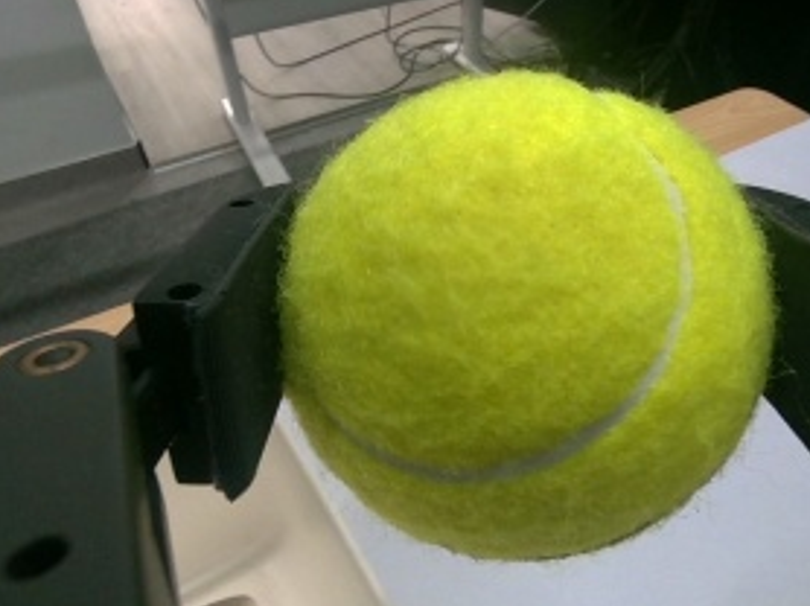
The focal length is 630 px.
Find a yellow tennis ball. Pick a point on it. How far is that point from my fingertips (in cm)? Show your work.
Where the fingertips would meet: pixel (499, 255), depth: about 10.8 cm
Yellow tennis ball: pixel (525, 304), depth: about 7.3 cm
Forward = object depth - fingertip depth = 7.3 - 10.8 = -3.5 cm
Right of the fingertips: about 0.2 cm
Down from the fingertips: about 0.7 cm
Straight-line distance = sqrt(forward^2 + right^2 + down^2) = sqrt((-3.5)^2 + 0.2^2 + 0.7^2) = 3.6 cm
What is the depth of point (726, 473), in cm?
34.6
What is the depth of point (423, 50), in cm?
217.1
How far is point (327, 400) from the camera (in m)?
0.085
